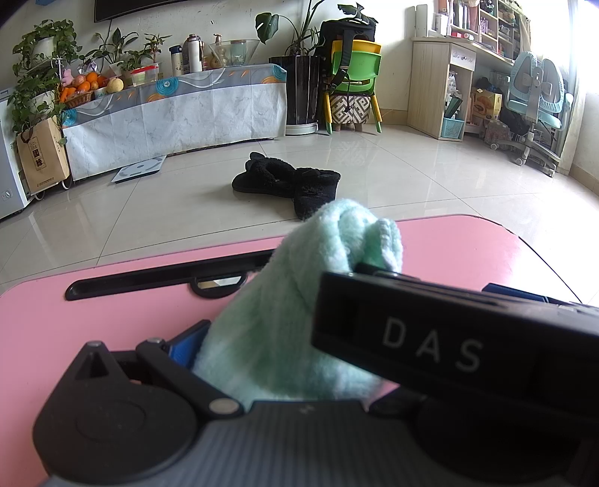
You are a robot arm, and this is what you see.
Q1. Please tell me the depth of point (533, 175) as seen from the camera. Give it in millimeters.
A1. 1274 mm, roughly.

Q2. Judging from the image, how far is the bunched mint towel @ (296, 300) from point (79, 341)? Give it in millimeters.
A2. Around 163 mm, point to point.

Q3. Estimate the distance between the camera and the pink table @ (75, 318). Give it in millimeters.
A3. Roughly 153 mm.

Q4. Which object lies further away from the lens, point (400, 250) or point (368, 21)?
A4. The farther one is point (368, 21).

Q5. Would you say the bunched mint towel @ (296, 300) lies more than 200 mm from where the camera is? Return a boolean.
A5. false

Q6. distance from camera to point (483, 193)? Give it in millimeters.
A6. Estimated at 960 mm.

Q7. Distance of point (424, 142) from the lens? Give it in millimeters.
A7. Close to 1488 mm.

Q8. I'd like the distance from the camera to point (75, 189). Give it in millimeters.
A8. Close to 1032 mm.

